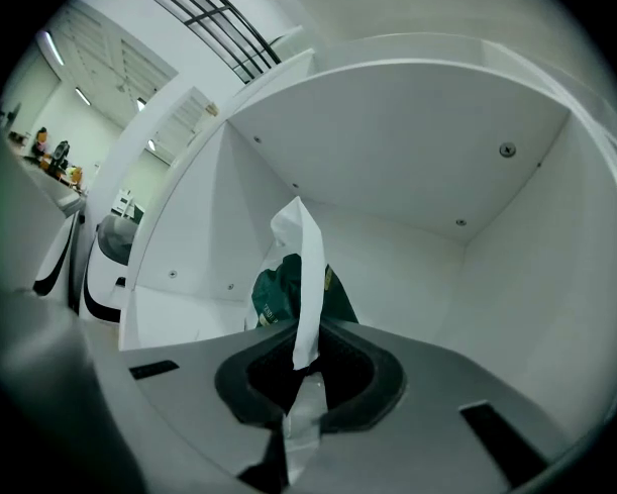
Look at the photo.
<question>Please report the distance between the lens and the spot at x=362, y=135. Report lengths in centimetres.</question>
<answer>Roughly 13.2 cm.</answer>
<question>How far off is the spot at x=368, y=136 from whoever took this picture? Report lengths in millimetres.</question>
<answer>Estimated at 130 mm.</answer>
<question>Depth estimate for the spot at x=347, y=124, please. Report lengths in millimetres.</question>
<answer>127 mm.</answer>
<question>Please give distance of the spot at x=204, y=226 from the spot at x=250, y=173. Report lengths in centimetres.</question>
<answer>roughly 13.2 cm</answer>
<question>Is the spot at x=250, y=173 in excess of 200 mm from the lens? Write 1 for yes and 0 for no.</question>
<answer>1</answer>
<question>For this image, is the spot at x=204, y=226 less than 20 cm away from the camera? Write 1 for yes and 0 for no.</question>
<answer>0</answer>
